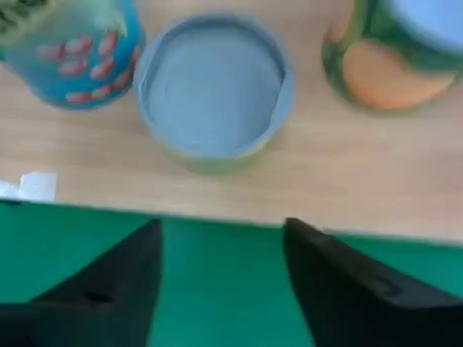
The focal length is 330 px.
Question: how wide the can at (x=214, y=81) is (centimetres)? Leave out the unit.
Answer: 6.7

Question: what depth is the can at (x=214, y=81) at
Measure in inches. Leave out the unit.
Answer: 5.6

